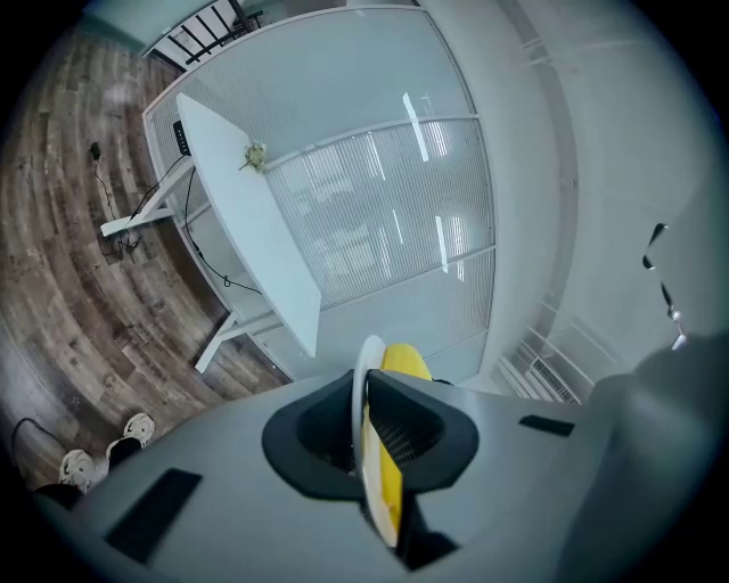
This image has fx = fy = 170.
The camera sees point 379,247 at a depth of 1.24 m.
Out of point 518,280 and point 433,185, the one further from the camera is point 518,280.
Point 303,353 has a depth from the camera of 1.59 m.
From the viewpoint of this photo, point 468,208 is 1.20 m away.
Point 518,280 lies at a distance from point 303,353 of about 2.57 m.
Point 329,244 is at a depth of 1.17 m.
